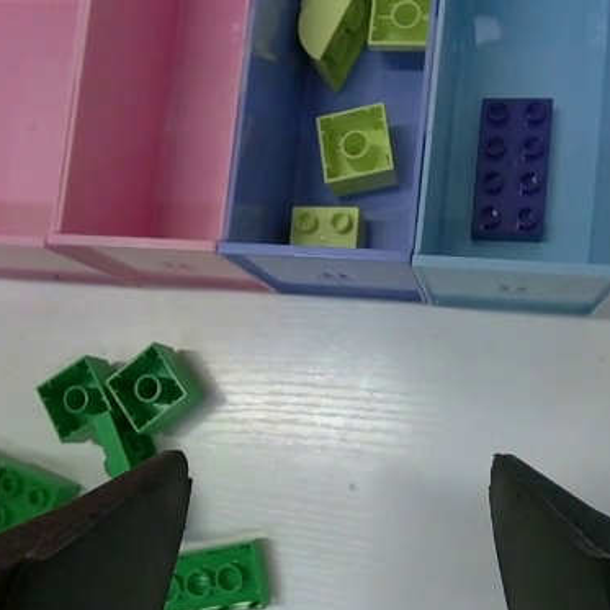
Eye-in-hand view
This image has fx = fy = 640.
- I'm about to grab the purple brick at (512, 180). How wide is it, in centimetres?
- 3.2 centimetres
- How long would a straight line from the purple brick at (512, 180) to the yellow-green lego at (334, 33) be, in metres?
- 0.103 metres
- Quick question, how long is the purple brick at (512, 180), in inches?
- 2.5 inches or so.
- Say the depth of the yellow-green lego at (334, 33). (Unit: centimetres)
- Somewhere near 28.4 centimetres.
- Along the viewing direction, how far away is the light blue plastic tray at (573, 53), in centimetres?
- The light blue plastic tray at (573, 53) sits about 29.4 centimetres away.
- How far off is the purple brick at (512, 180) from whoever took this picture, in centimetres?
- Estimated at 28.5 centimetres.
